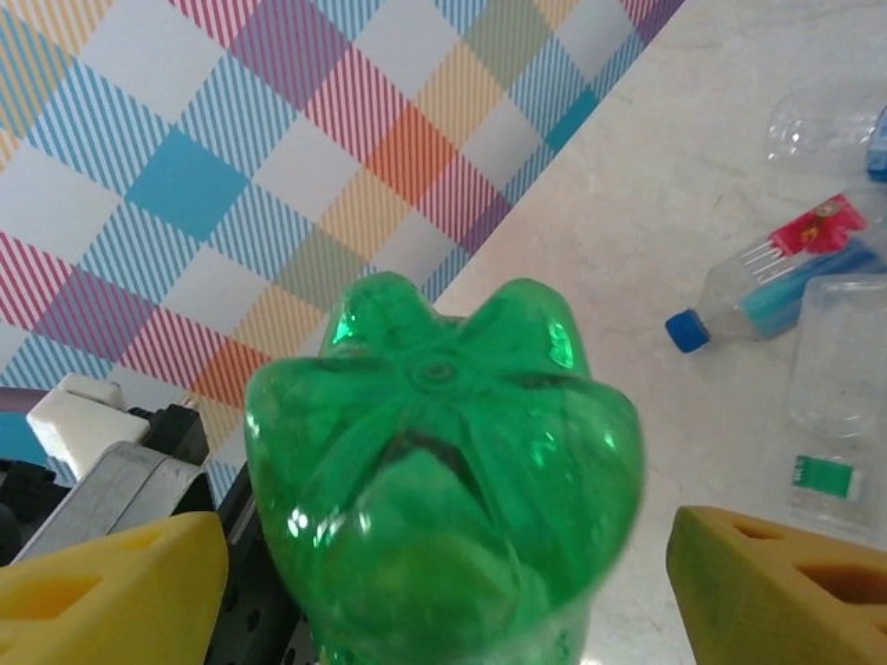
**Suppose we store range-from-camera for the green bottle at (x=448, y=471) and the blue cap at (x=685, y=326). Which gets the maximum of the two ranges, the green bottle at (x=448, y=471) or the blue cap at (x=685, y=326)?
A. the green bottle
B. the blue cap**
B.

**Which side edge of the image does the green bottle at (x=448, y=471) fail to be nearer to than the blue cap at (x=685, y=326), right or left?
A. right
B. left**
A.

**If one person said the blue cap at (x=685, y=326) is left of the green bottle at (x=448, y=471) and another said the green bottle at (x=448, y=471) is left of the blue cap at (x=685, y=326), which claim would be wrong, the first claim or the second claim?
A. the first claim
B. the second claim**
A.

